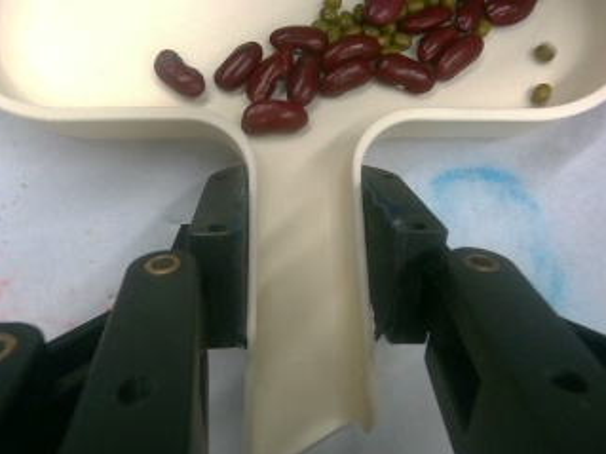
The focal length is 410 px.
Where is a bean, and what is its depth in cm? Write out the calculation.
Location: (183, 78)
Endpoints: (157, 57), (200, 92)
Span in the image = √((200 − 157)² + (92 − 57)²) = 55 px
True span ≈ 1.4 cm
Depth = focal length × true span / span in the image = 410 × 1.4 / 55 = 10.4 cm
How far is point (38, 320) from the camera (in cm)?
10.5
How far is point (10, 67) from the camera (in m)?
0.10
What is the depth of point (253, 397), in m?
0.09
